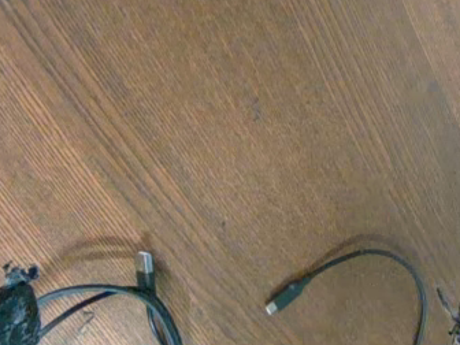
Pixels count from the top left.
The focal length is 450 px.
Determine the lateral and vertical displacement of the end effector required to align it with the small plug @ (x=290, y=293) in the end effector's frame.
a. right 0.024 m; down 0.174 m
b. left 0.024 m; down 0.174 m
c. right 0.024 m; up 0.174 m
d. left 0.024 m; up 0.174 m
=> a. right 0.024 m; down 0.174 m
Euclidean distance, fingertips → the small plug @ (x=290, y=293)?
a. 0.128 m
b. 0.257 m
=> b. 0.257 m
